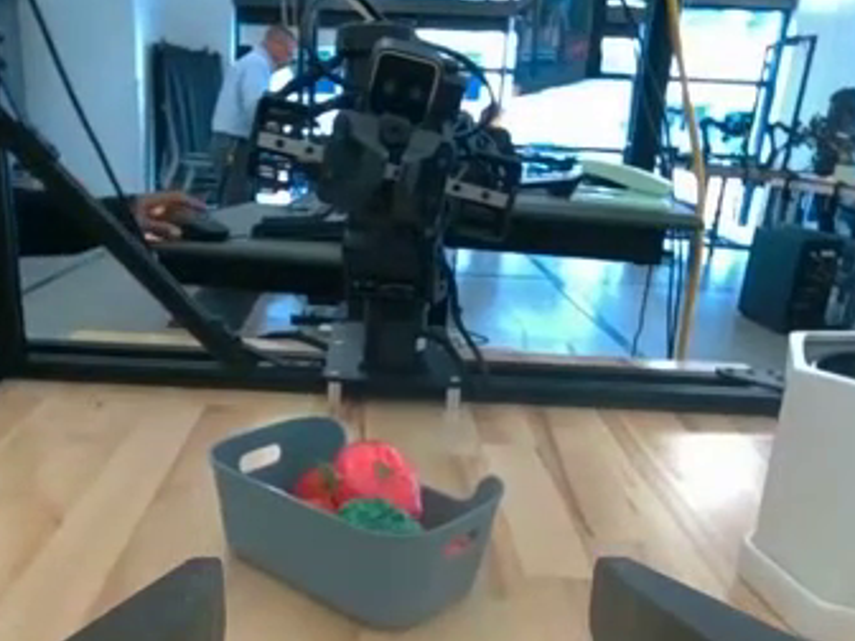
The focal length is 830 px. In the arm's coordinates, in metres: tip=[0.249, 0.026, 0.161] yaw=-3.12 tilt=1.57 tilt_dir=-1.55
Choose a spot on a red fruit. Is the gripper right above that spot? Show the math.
Red fruit: pixel (375, 471)
Spot straight below the gripper: below the image
Gap right in the image ~ 0.010 m
Gap up in the image ~ 0.319 m
Image right, in the arm's axes = (cos(yaw), sin(yaw)) = (cos(-3.12), sin(-3.12)) = (-1.000, -0.022)
Image up, in the arm's axes = (-sin(yaw), cos(yaw)) = (0.022, -1.000)
Move = gap right * image right + gap up * image up = 0.010 * (-1.000, -0.022) + 0.319 * (0.022, -1.000) = (-0.003, -0.319) m
New position = tip + move = (0.249, 0.026) + (-0.003, -0.319) = (0.246, -0.293) m
Distance to move = sqrt((-0.003)**2 + (-0.319)**2) = 0.319 m
Lined up (within 0.02 m)? 0.319 >= 0.02, so no
